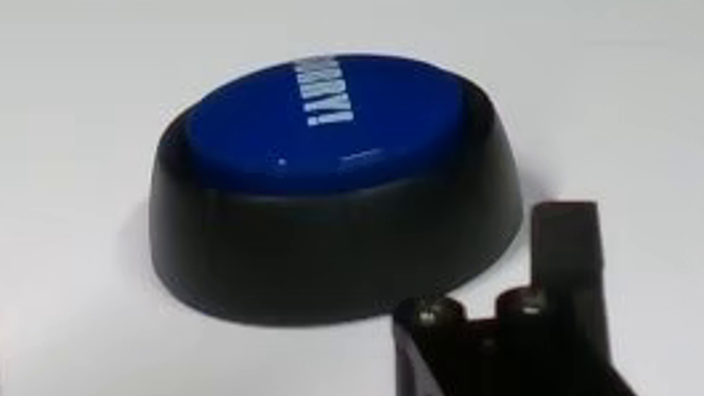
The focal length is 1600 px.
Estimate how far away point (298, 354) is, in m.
0.337
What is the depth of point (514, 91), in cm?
46.2
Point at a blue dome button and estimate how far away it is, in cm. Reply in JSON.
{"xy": [325, 123], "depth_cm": 35.7}
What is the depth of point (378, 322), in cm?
34.6
